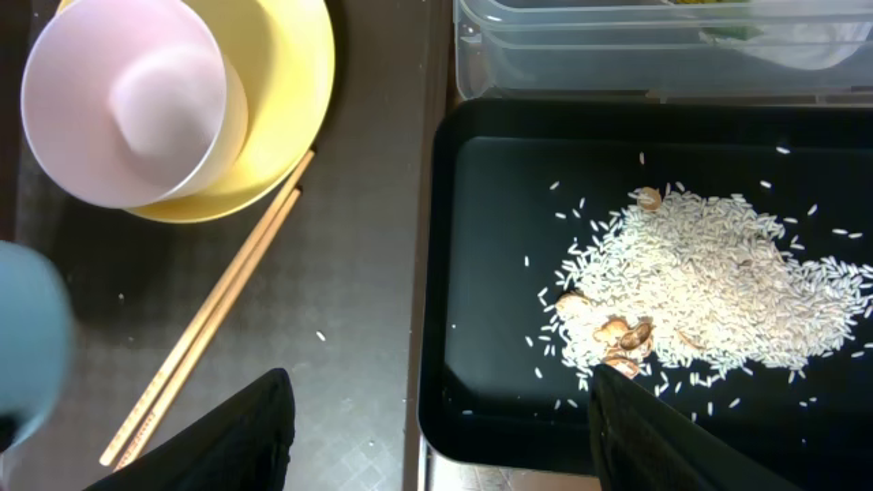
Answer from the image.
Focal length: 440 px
Tell me whether the jaws would still fall short of the black tray at (513, 145) once pushed 46 cm along their axis.
Answer:
no
Which direction, left or right, aligns the end effector with the cup at (134, 109)?
Answer:
left
For the black tray at (513, 145), give the up-or-down offset from the gripper's boresight in the wrist image.
Answer:
up: 1.5 cm
how far forward must the claw go to be level with the cup at (134, 109)
Answer:
22.0 cm
How far do I need to slide sideways to line up with the black tray at (513, 145)?
Answer:
right: 4.7 cm
What is the vertical displacement of the cup at (134, 109) from the gripper axis in the gripper's frame?
Answer:
up: 3.2 cm
